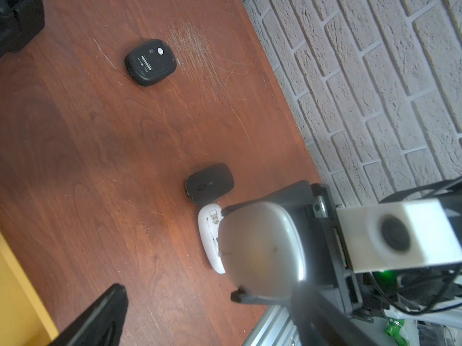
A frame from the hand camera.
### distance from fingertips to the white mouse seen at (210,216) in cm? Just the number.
24.5

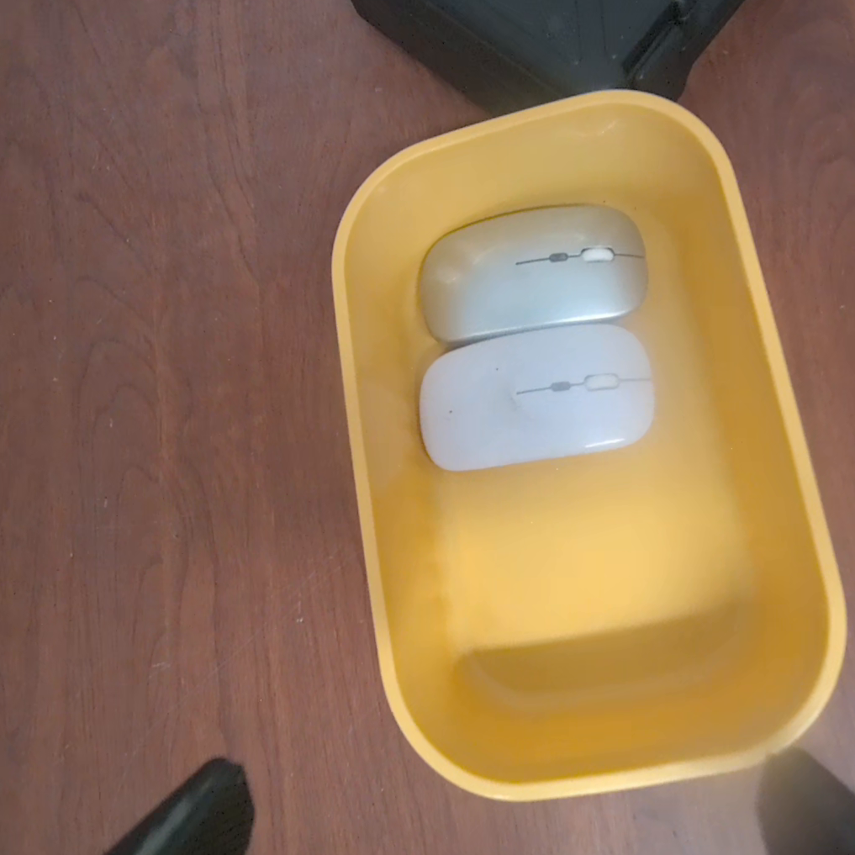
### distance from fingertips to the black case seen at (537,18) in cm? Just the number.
27.3

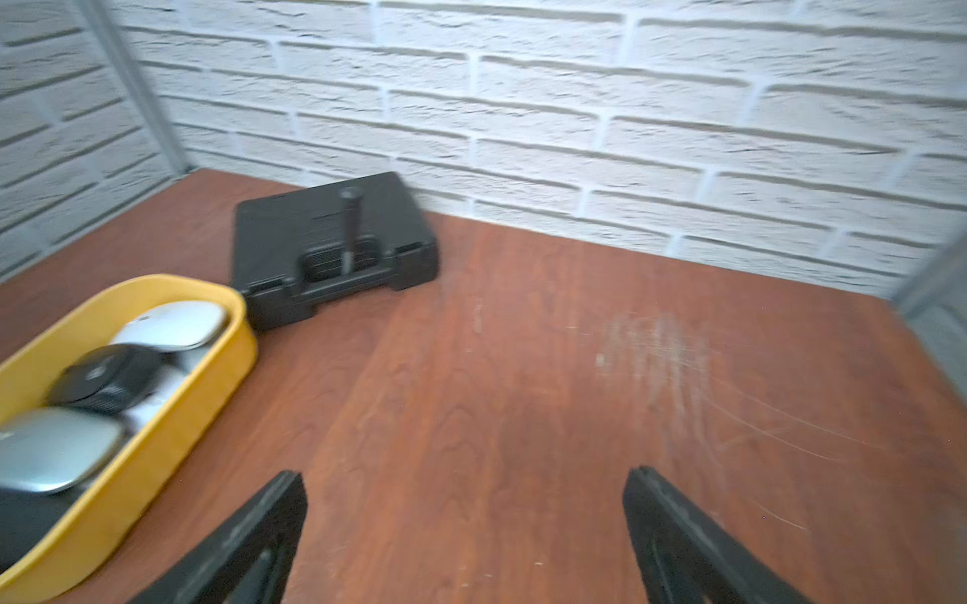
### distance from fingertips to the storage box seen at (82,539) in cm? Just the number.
30.9

